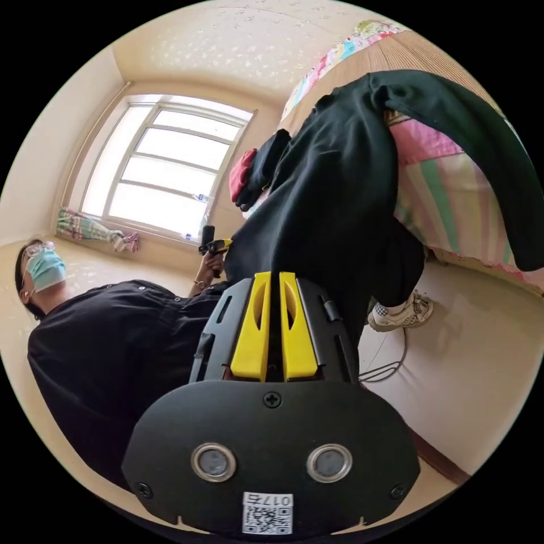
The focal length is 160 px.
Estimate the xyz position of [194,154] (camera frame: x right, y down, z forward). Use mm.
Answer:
(-901, -1456, 1371)

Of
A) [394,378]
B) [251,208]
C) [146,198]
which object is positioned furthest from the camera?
[146,198]

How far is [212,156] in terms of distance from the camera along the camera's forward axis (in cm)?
145.4

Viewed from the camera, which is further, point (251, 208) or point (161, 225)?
point (161, 225)

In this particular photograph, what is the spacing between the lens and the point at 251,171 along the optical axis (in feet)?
2.313

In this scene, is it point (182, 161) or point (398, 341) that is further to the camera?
point (182, 161)

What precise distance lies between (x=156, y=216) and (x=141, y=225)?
0.673 ft

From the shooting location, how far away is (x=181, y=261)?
61.35 inches

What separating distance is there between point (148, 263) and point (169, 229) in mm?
459

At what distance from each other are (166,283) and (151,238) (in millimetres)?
614

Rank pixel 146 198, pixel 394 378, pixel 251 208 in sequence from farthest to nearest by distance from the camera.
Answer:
pixel 146 198
pixel 251 208
pixel 394 378

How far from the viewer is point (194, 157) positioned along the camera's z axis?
4.534 feet

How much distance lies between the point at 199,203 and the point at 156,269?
2.862 ft

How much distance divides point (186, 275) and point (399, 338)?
1.810 meters

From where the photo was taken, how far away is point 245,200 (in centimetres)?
86.8

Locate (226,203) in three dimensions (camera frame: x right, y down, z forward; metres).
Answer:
(-0.468, -0.804, 1.526)

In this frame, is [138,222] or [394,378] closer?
[394,378]

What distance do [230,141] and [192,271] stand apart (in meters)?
1.634

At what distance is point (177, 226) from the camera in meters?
1.561

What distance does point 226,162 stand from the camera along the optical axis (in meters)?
1.430

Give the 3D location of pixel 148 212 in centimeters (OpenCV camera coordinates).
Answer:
(-140.7, -77.0, 138.9)

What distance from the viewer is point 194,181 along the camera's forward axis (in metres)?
1.479

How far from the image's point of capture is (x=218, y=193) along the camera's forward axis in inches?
57.68
